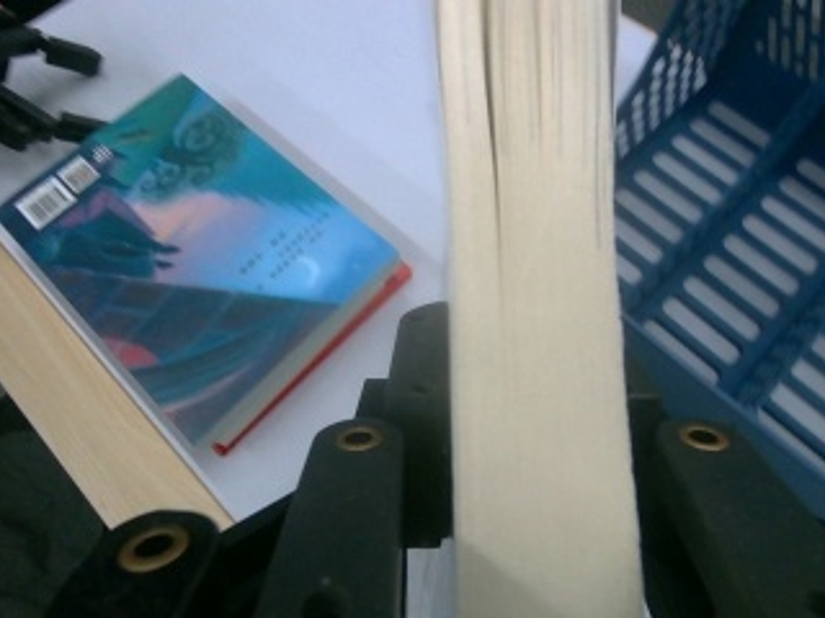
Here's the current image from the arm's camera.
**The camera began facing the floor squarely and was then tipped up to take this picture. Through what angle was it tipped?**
about 22 degrees

